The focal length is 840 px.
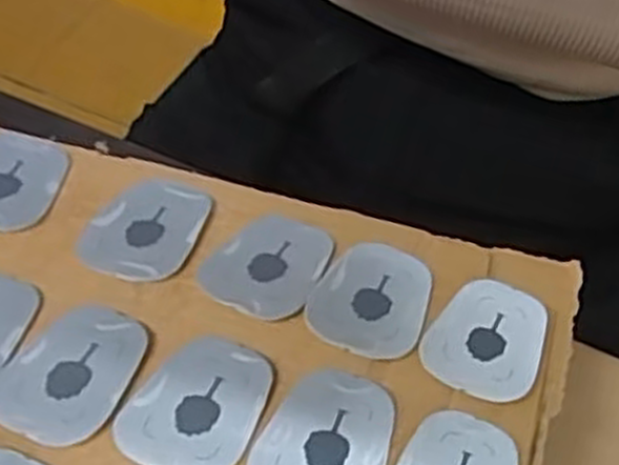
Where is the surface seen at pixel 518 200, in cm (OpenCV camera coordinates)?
(10.2, -1.6, 40.1)

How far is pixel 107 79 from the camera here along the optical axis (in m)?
1.491

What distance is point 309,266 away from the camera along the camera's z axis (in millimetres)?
270

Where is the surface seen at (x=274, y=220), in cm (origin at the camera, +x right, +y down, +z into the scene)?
(-1.0, -0.4, 28.5)

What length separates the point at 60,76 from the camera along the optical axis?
1450 millimetres

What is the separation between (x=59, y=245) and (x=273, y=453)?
10.1cm

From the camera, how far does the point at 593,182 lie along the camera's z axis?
40.0cm

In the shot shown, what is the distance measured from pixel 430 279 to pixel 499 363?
36mm

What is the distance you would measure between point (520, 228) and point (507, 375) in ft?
0.569

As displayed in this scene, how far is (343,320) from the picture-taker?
0.841 feet

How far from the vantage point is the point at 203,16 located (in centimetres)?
157.5

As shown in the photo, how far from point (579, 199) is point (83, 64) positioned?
3.959 feet

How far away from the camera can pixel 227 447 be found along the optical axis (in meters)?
0.236

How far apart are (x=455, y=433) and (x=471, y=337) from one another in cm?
3.2

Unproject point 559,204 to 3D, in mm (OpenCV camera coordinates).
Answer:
(123, -14, 401)

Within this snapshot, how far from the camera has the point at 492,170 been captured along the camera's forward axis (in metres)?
0.400

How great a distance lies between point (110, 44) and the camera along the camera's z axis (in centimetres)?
150.8

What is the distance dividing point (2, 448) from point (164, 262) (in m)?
0.066
